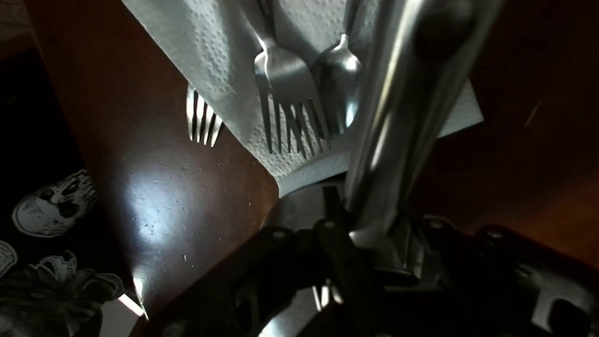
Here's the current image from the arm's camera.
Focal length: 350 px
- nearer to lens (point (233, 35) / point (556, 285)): point (556, 285)
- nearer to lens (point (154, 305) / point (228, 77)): point (228, 77)
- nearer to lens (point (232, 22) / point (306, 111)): point (232, 22)
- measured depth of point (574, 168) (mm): 238
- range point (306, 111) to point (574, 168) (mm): 188
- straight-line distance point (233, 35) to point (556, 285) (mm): 185
